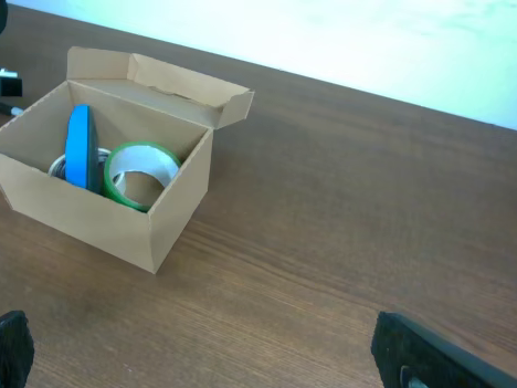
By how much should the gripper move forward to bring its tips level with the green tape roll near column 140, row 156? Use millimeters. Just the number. 322
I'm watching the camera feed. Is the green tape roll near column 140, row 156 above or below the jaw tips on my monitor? above
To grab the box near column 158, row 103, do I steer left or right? left
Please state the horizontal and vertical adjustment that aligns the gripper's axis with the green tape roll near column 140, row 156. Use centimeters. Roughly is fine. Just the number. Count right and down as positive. [-8, 6]
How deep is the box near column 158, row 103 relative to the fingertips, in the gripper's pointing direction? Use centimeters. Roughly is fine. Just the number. 37
